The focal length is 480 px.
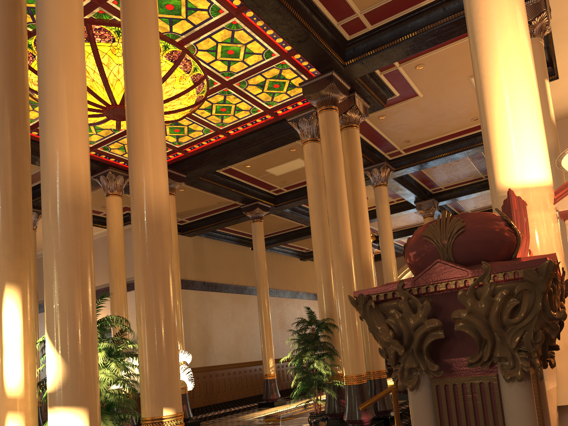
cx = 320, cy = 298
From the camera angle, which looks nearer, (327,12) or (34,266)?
(327,12)

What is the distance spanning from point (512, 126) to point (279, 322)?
18557 millimetres

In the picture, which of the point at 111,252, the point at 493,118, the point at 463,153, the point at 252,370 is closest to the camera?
the point at 493,118

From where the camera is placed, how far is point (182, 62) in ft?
24.5

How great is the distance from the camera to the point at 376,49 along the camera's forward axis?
7.60m

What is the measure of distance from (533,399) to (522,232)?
1.73m

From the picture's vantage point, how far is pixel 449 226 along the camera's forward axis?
117cm

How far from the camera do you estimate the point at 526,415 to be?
1.05 m

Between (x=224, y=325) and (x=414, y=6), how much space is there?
42.7 ft

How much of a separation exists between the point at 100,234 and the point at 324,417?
483 inches

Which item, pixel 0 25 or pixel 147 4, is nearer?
pixel 0 25

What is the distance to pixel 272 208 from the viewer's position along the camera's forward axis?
14.8 meters

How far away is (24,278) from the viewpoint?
4.09 meters

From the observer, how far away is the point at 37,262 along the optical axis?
18.4 m

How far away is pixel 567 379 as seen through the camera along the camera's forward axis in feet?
8.56

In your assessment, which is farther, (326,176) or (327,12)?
(326,176)

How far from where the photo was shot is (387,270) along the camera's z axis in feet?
39.2

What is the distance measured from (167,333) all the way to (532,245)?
3.06 meters

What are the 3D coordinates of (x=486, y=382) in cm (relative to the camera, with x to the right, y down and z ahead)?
(38, 19, 110)

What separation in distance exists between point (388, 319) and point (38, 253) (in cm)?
2043

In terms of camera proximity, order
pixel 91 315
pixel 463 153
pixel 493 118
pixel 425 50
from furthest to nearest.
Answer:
pixel 463 153, pixel 425 50, pixel 91 315, pixel 493 118

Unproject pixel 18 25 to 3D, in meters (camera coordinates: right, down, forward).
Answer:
(-2.77, -2.47, 4.36)

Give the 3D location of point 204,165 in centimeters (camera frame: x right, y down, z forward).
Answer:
(-274, -309, 1111)
